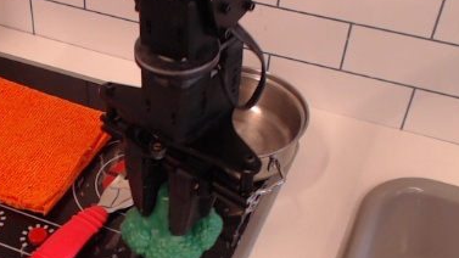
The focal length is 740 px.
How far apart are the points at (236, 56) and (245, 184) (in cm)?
6.2
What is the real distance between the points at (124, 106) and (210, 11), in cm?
8.7
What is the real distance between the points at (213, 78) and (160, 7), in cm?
5.1
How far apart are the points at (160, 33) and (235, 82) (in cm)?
6.0
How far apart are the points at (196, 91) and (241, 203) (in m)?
0.06
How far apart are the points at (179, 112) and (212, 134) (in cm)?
2.6
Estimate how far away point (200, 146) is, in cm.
36.1
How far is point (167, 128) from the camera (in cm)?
36.4
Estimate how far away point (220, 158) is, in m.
0.35
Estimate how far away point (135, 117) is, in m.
0.38
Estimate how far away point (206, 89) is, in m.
0.35
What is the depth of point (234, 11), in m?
0.33
